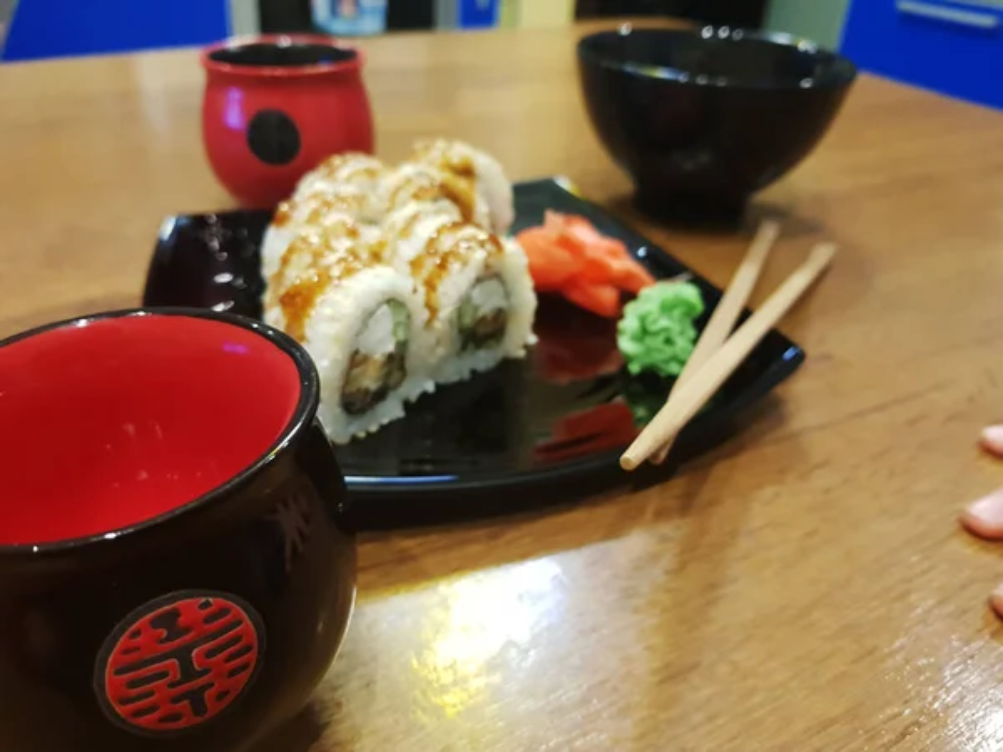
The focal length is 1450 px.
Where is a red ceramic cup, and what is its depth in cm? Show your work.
Pixel: (281, 111)
Opposite edges: (209, 162), (360, 54)
Size in pixels = √((360 − 209)² + (162 − 54)²) = 186 px
Real size ≈ 7.3 cm
Depth = focal length × real size ÷ size in pixels = 1450 × 7.3 ÷ 186 = 56.9 cm
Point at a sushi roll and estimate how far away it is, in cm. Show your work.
Pixel: (353, 326)
Opposite edges: (316, 229), (388, 421)
Size in pixels = √((388 − 316)² + (421 − 229)²) = 205 px
Real size ≈ 6.5 cm
Depth = focal length × real size ÷ size in pixels = 1450 × 6.5 ÷ 205 = 46.0 cm
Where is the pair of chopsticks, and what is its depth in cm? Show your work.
Pixel: (724, 346)
Opposite edges: (631, 467), (821, 243)
Size in pixels = √((821 − 631)² + (467 − 243)²) = 294 px
Real size ≈ 9.5 cm
Depth = focal length × real size ÷ size in pixels = 1450 × 9.5 ÷ 294 = 46.9 cm
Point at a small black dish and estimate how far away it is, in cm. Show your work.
Pixel: (500, 406)
Opposite edges: (144, 296), (726, 436)
Size in pixels = √((726 − 144)² + (436 − 296)²) = 599 px
Real size ≈ 19.1 cm
Depth = focal length × real size ÷ size in pixels = 1450 × 19.1 ÷ 599 = 46.2 cm
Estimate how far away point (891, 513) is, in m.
0.421
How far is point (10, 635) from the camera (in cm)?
29.9
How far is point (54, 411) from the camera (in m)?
0.357
